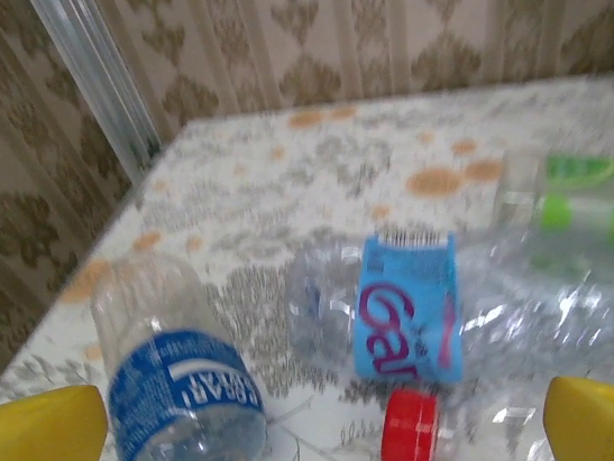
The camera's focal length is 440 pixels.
Query: Give a pixel on the light blue label, and its distance along the optical axis in inches. Format: JSON
Result: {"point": [410, 323], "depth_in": 7.6}
Query: Need depth of pixel x=427, y=101 from the camera. [inches] Format: JSON
Result: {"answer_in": 17.5}
Query: Find a blue-labelled bottle and give the pixel. Format: JSON
Result: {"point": [177, 394]}
